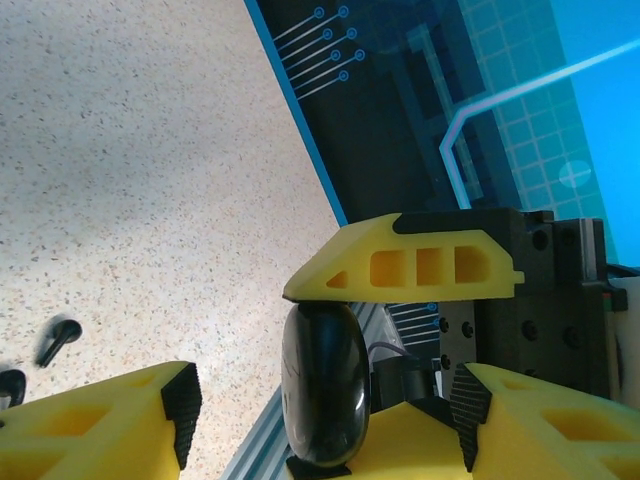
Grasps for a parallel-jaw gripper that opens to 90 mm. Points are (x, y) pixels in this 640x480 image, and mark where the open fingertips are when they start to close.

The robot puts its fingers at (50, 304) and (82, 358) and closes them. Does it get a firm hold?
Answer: Yes

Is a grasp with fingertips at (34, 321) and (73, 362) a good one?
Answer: Yes

